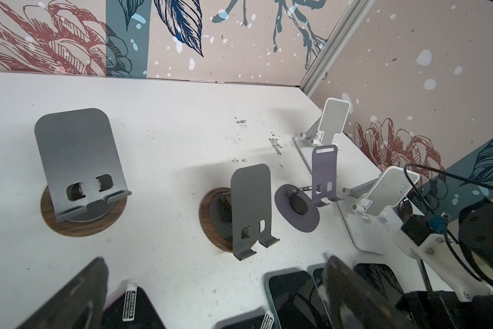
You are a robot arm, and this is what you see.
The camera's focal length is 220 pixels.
Question: Camera distance of the phone near x=302, y=321? Answer in cm. Tell me briefly.
Answer: The phone near x=302, y=321 has a depth from the camera of 26.1 cm.

Question: Along its longest axis, how long is the grey stand near x=74, y=137? Answer in cm. Tell me briefly.
Answer: The longest visible dimension of the grey stand near x=74, y=137 is 12.0 cm.

